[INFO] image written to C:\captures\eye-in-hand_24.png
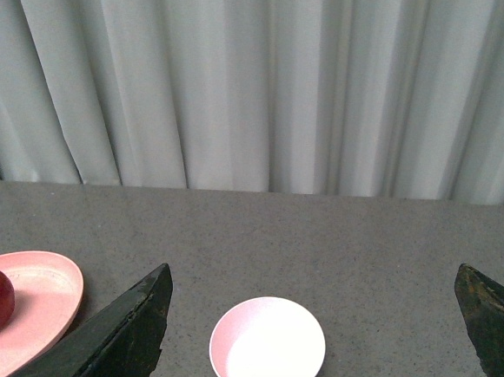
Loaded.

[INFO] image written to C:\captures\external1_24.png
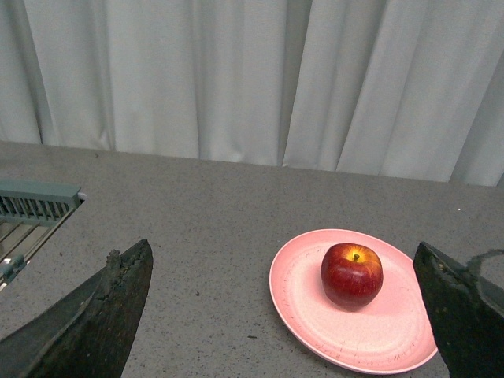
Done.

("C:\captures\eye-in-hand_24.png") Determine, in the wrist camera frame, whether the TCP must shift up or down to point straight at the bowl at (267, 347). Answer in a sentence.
Nudge it down.
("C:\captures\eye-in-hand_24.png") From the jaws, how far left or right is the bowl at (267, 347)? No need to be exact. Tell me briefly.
2 cm to the left, approximately.
